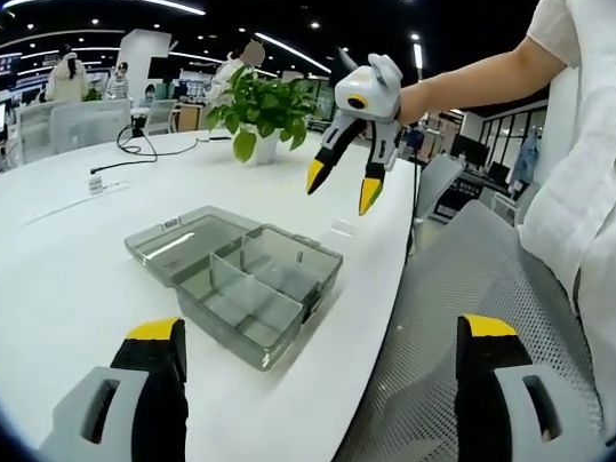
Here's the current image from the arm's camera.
In this picture, how far from the camera is the potted plant at (255, 106), in cm?
63.8 centimeters.
How much distance separates the camera from the surface at (391, 347), in cm?
24.0 centimeters.
Going by depth from the camera, is the surface at (245, 116) the nearer one relative to the surface at (265, 417)? True or false?
False.
Say whether the surface at (373, 109) is located less than 19 centimeters from the camera that shot this. True or false?
False.
